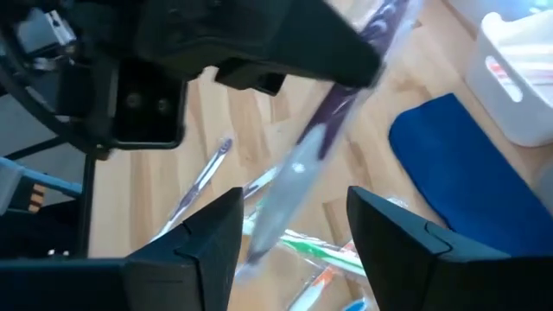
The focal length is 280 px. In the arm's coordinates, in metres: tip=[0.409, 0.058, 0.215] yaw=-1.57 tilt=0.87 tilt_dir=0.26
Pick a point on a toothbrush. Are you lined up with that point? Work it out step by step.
Toothbrush: pixel (321, 130)
Going straight down, the gripper lands at: (302, 200)
Offset right in the image ≈ 0.011 m
Offset up in the image ≈ 0.021 m
Image right, in the arm's axes = (cos(yaw), sin(yaw)) = (cos(-1.57), sin(-1.57)) = (0.001, -1.000)
Image up, in the arm's axes = (-sin(yaw), cos(yaw)) = (1.000, 0.001)
Move = offset right × image right + offset up × image up = 0.011 × (0.001, -1.000) + 0.021 × (1.000, 0.001) = (0.021, -0.011) m
Goal = tip + move = (0.409, 0.058) + (0.021, -0.011) = (0.430, 0.047) m
Length of the move = √(0.021² + (-0.011)²) = 0.024 m
Lined up (within 0.02 m)? 0.024 ≥ 0.02, so no
